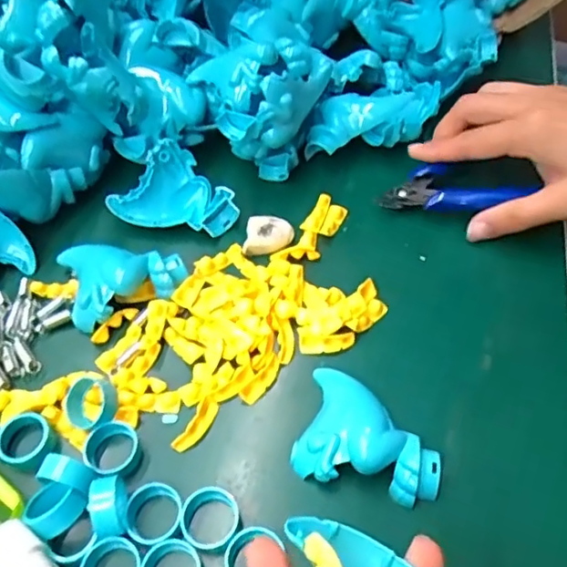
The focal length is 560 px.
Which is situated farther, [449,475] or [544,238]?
[544,238]

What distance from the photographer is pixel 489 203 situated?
34.3 centimetres

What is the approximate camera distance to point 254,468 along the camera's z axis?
272mm

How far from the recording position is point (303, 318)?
0.310 m

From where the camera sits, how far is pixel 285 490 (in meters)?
0.267

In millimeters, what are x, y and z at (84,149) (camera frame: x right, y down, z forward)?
(-129, -87, 366)

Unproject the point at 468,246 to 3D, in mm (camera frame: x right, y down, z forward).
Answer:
(112, -22, 343)

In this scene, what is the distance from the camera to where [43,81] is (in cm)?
31.5

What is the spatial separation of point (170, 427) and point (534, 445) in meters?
0.181

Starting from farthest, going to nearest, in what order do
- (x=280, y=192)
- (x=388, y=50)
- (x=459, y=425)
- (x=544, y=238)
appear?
(x=388, y=50), (x=280, y=192), (x=544, y=238), (x=459, y=425)

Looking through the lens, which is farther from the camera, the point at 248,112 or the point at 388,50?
the point at 388,50

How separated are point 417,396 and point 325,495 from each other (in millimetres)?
69

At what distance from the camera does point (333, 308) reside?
306 mm

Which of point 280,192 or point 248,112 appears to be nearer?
point 248,112

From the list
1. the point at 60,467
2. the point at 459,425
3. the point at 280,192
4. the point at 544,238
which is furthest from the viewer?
the point at 280,192

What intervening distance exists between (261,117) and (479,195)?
140 mm

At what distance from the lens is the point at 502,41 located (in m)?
0.451

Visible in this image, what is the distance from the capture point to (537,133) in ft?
1.024

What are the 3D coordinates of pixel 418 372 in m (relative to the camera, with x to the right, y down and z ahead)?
(0.073, 0.048, 0.302)

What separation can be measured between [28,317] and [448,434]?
9.30 inches

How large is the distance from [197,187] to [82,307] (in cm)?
10.9

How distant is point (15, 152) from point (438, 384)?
280mm

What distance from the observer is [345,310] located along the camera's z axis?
0.308 m
